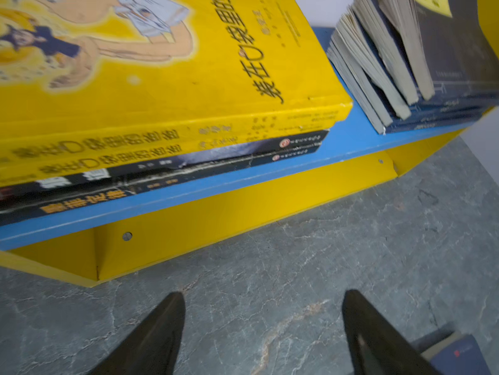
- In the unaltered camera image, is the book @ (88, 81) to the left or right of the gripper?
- left
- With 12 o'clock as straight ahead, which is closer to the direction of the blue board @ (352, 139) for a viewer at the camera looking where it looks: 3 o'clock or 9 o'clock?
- 3 o'clock
